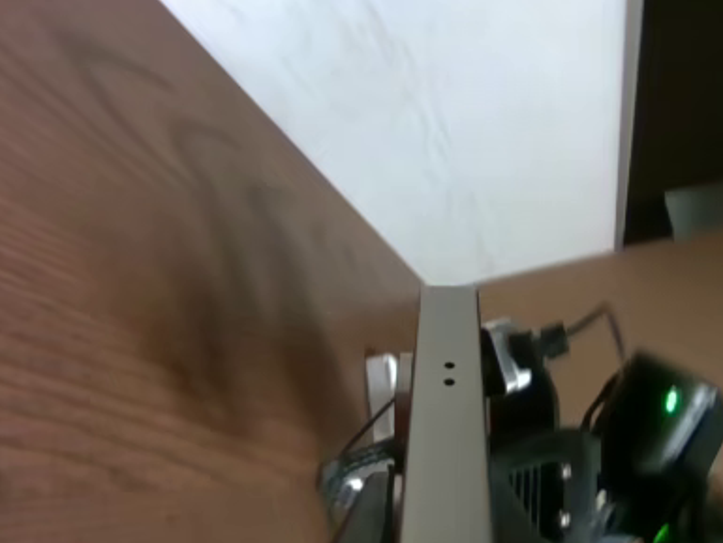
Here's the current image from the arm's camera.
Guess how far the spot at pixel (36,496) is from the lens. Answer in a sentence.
The range from the camera to the spot at pixel (36,496) is 29.9 cm.
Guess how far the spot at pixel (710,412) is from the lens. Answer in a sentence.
The range from the camera to the spot at pixel (710,412) is 33.0 cm.
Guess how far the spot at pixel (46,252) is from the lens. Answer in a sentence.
The range from the camera to the spot at pixel (46,252) is 34.0 cm.
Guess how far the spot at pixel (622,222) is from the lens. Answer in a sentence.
The range from the camera to the spot at pixel (622,222) is 96.0 cm.
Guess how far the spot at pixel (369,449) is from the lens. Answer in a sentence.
The range from the camera to the spot at pixel (369,449) is 35.7 cm.
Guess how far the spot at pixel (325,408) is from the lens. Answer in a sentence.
The range from the camera to the spot at pixel (325,408) is 62.4 cm.
